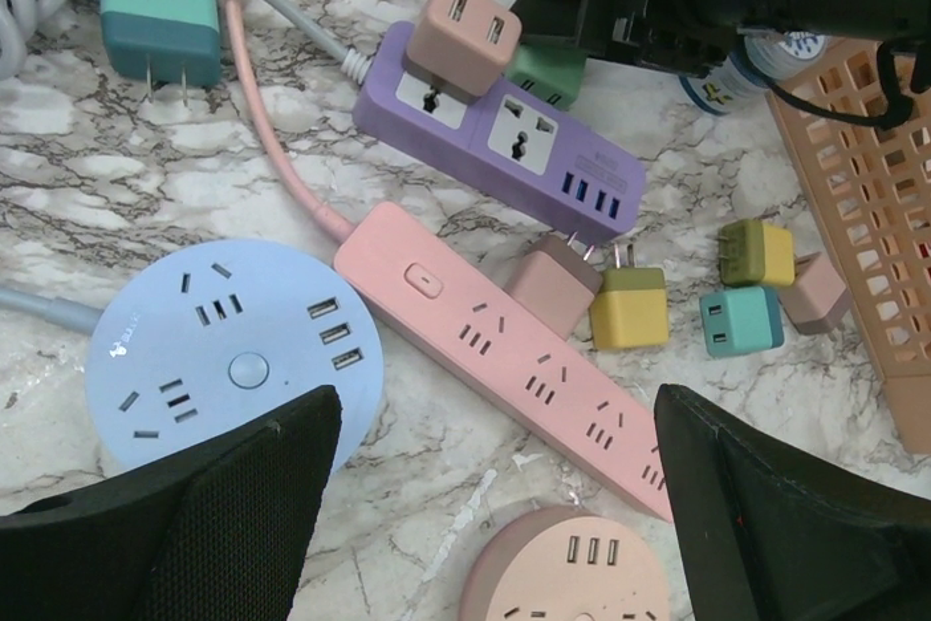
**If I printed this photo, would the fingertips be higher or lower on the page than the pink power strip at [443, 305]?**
lower

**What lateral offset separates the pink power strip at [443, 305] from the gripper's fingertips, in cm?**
left by 3.0 cm

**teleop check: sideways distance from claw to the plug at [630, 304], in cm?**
right by 6.7 cm

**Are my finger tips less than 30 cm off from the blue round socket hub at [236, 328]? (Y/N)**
Y

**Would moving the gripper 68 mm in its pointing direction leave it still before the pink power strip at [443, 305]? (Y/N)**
Y

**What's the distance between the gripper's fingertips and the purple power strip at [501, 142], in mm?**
181 mm

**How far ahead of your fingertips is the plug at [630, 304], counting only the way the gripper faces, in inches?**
5.2 in

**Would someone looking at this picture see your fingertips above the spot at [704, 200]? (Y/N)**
N

